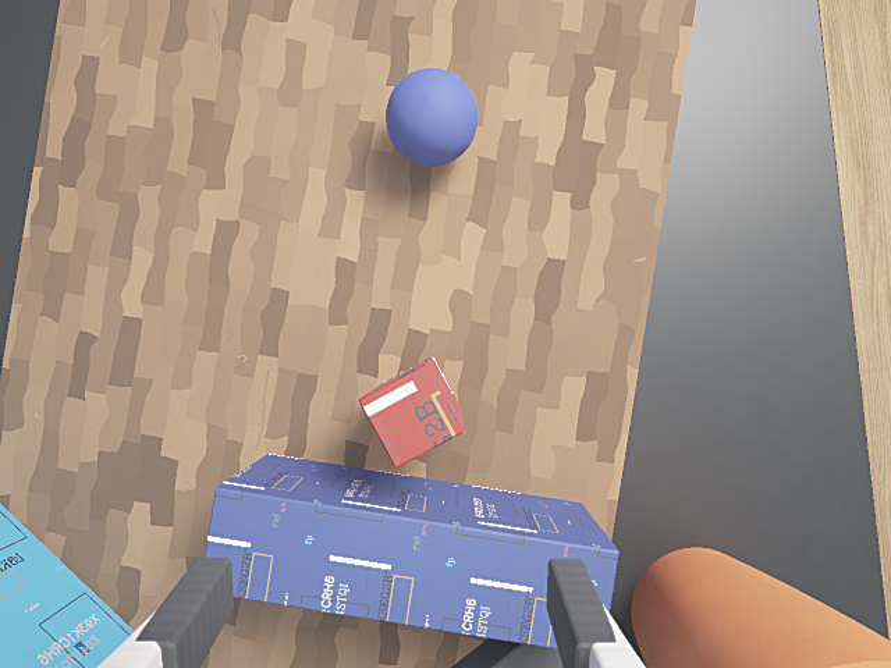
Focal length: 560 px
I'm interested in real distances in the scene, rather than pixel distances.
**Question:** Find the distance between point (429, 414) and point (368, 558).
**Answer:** 59mm

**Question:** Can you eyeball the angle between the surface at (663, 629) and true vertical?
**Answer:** 7°

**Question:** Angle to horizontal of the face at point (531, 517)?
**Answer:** 90°

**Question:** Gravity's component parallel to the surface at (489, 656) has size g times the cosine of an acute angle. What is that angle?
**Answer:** 0°

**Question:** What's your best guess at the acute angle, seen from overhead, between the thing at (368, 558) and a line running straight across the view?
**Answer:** 9°

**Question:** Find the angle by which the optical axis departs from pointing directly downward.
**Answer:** 1°

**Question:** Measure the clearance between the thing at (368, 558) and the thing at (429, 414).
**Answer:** 19mm

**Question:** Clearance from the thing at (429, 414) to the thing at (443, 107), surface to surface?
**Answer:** 83mm

